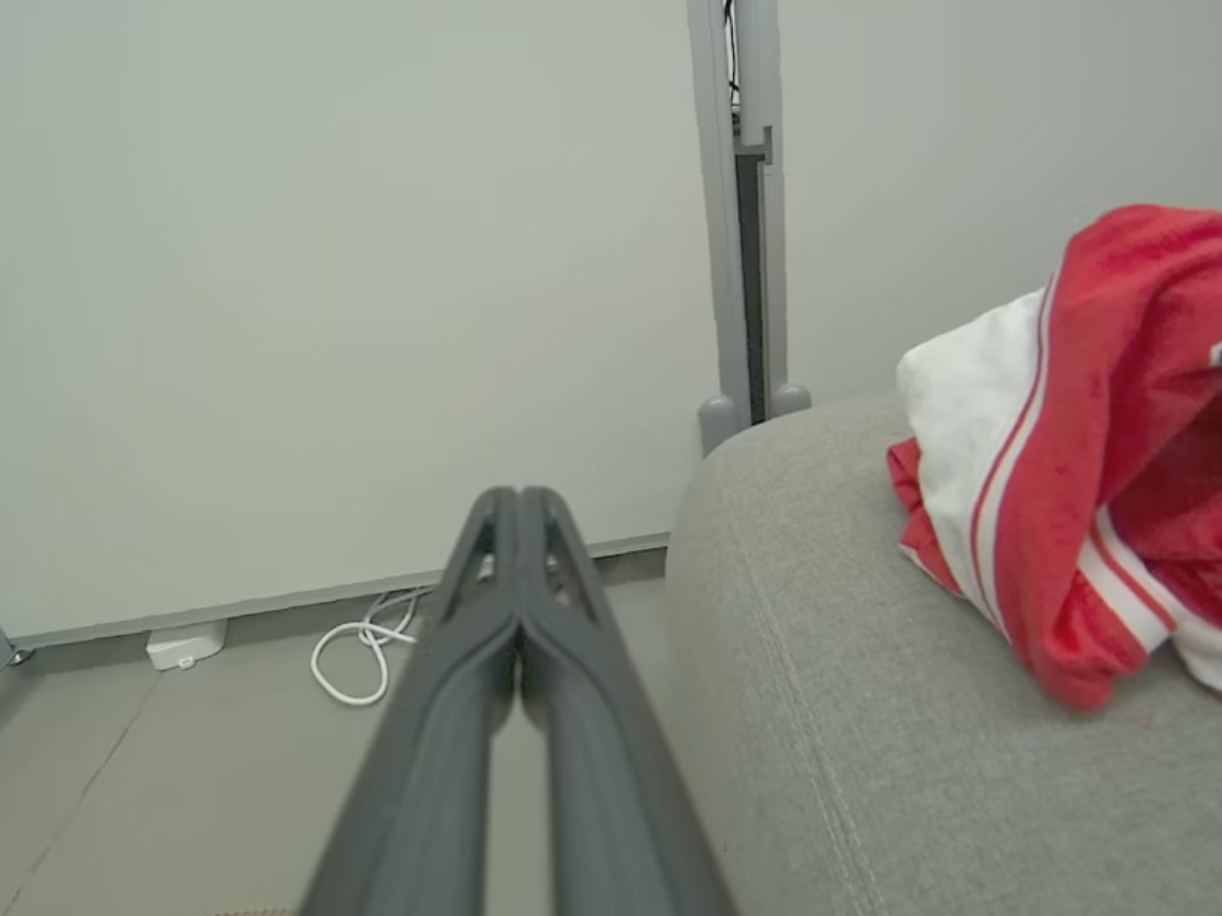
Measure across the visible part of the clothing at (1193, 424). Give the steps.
True size ~ 15.3 cm
Opposite edges: (1193, 209), (1193, 677)
Apparent size = 677 - 209 = 468 px
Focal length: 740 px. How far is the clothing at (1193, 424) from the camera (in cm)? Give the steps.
Depth = focal length * true size / apparent size = 740 * 15.3 / 468 = 24.2 cm
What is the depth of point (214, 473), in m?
0.838
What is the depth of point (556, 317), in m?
0.751
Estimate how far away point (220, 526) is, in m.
0.870
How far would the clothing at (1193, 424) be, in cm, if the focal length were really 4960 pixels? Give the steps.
Depth = focal length * true size / apparent size = 4960 * 15.3 / 468 = 162.2 cm
